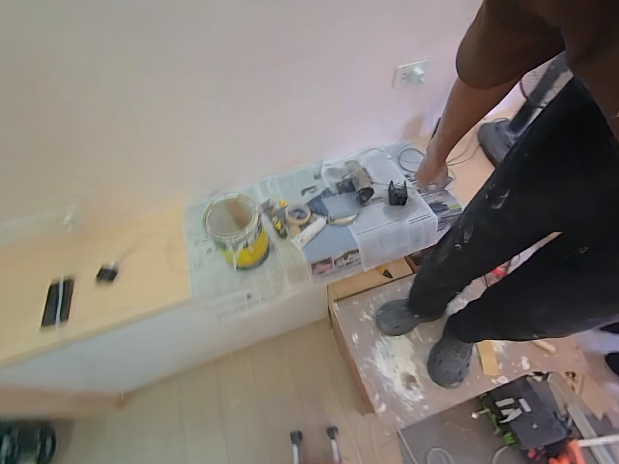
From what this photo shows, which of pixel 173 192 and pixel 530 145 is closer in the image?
pixel 530 145

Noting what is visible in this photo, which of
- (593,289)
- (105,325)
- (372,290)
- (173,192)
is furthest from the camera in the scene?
(372,290)

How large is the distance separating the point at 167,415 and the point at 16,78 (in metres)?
1.901

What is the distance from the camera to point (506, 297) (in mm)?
625

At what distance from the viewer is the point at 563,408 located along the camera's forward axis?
53.67 inches

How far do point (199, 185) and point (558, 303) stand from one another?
1.098 meters

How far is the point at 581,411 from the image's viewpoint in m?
1.366

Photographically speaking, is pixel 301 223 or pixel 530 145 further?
pixel 301 223

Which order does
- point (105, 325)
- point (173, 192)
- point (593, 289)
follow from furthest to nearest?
1. point (173, 192)
2. point (105, 325)
3. point (593, 289)

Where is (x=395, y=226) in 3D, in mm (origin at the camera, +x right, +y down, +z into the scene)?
(315, -18, 1002)

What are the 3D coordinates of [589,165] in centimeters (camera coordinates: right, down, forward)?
(43.3, -10.3, 42.6)

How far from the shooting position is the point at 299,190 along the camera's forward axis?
3.617ft

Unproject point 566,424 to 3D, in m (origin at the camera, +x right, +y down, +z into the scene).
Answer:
(1.203, 0.903, 1.287)

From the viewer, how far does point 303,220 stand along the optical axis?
101.6 centimetres

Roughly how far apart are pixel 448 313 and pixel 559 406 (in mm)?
957

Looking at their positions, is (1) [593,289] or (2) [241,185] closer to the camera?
(1) [593,289]

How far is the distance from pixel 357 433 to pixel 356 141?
1.453m

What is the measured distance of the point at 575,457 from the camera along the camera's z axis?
121.6cm

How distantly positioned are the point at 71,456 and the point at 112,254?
1.370m

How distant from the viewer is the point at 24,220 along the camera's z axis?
0.937 m

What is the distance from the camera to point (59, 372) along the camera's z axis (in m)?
1.127

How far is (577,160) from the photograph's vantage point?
43.1cm

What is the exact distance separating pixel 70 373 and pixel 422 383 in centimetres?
141.2
